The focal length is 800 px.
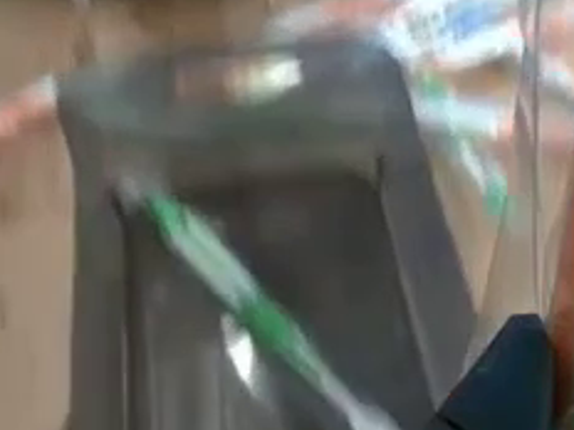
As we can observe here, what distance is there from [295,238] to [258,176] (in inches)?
1.66

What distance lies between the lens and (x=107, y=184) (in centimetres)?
40.1

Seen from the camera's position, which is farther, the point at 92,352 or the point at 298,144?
the point at 298,144

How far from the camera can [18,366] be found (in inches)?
14.23

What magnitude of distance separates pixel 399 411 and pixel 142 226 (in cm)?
14.7

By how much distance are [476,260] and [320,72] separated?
4.45 inches

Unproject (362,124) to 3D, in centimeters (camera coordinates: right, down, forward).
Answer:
(3.7, -4.4, 39.4)

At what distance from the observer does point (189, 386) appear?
1.130ft

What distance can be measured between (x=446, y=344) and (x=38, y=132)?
0.760 ft

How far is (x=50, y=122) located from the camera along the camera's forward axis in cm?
44.6

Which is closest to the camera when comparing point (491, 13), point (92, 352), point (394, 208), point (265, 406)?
point (265, 406)

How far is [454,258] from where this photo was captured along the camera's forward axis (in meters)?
0.374

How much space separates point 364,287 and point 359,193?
0.054 meters

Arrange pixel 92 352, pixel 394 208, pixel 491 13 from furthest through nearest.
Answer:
pixel 491 13 → pixel 394 208 → pixel 92 352

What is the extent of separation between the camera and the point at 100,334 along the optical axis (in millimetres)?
367

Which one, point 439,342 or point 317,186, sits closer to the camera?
point 439,342

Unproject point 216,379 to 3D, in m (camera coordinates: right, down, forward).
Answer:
(-0.026, 0.067, 0.344)

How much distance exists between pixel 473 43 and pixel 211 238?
18.7 centimetres

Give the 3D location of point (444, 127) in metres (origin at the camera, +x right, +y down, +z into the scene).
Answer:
(0.081, -0.046, 0.411)

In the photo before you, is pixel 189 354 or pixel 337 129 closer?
pixel 189 354

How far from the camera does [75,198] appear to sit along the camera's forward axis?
1.352 feet

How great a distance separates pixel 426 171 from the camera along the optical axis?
0.400 meters

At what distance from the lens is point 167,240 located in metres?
0.384
